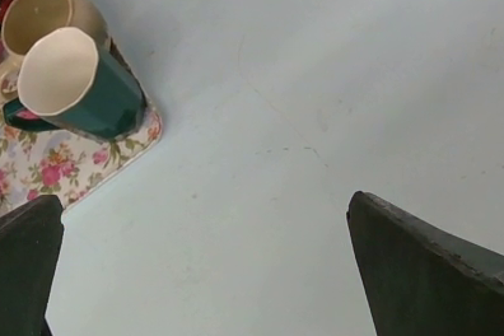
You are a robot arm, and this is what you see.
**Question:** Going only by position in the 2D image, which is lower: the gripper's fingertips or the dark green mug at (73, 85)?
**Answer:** The gripper's fingertips

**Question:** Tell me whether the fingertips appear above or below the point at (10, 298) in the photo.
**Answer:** Above

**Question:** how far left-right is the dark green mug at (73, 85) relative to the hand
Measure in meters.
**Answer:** 0.120 meters to the left

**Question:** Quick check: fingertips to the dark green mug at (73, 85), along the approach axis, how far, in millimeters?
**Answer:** Approximately 244 millimeters

